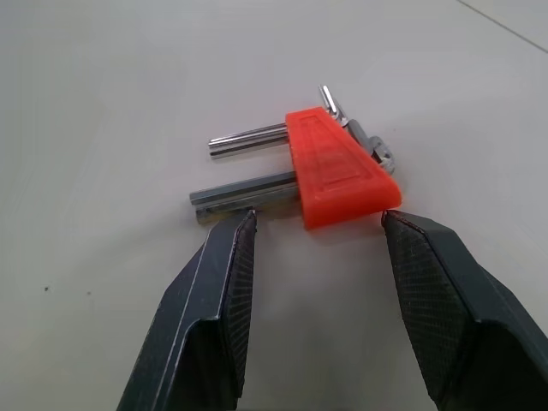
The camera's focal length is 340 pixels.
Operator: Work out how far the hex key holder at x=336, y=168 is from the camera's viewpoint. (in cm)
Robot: 10.7 cm
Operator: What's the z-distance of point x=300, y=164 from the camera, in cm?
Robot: 11.0 cm
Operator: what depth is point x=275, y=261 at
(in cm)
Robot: 10.5 cm
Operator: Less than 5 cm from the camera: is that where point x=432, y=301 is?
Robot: No
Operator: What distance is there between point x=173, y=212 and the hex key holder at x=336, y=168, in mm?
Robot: 57 mm
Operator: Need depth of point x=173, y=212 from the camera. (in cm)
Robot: 11.6 cm
